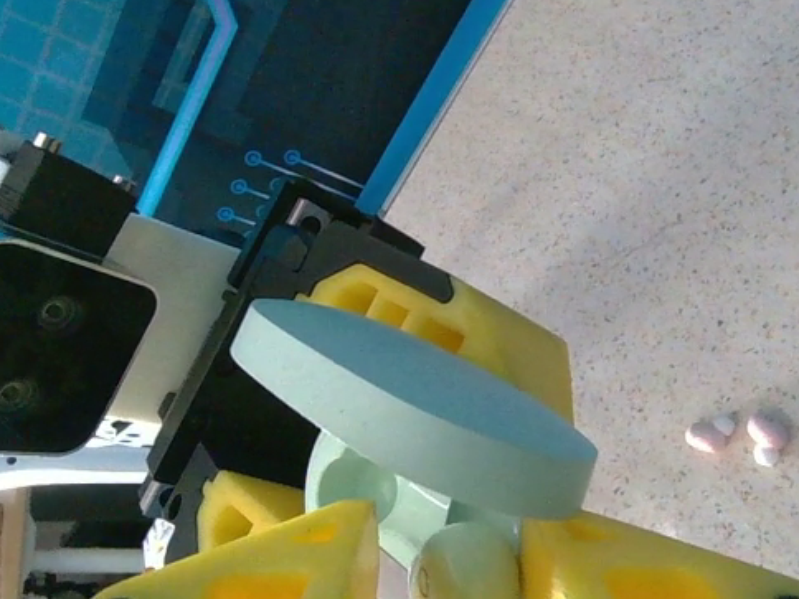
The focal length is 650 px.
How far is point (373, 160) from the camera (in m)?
0.769
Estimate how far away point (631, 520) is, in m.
0.401
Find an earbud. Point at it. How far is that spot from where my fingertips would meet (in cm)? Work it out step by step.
Where the fingertips would meet: pixel (451, 532), depth ≈ 9.3 cm
Earbud: pixel (466, 570), depth ≈ 8.8 cm
Ahead = object depth − fingertip depth = 8.8 − 9.3 = -0.5 cm
Right of the fingertips ≈ 0.2 cm
Down from the fingertips ≈ 0.3 cm
Straight-line distance = √(ahead² + right² + down²) = √((-0.5)² + 0.2² + 0.3²) = 0.6 cm
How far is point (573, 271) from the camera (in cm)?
48.7
